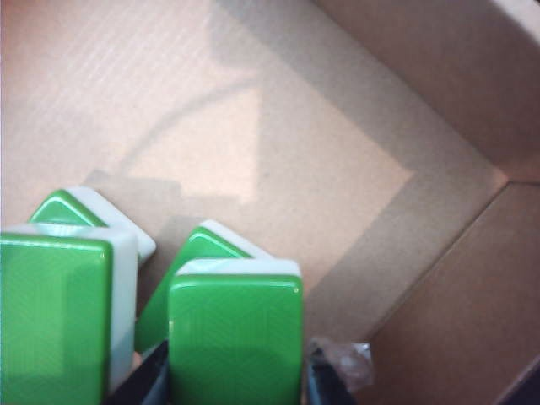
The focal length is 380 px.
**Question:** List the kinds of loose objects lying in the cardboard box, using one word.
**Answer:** Tiles

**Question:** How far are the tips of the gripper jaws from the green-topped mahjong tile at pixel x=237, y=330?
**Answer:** 1 centimeter

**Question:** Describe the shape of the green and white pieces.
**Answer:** They are rectangular blocks with rounded edges.

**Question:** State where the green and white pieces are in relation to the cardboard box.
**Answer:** The green and white pieces are inside the cardboard box.

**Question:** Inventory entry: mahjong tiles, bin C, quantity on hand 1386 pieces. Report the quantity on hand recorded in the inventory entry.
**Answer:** 1386 pieces

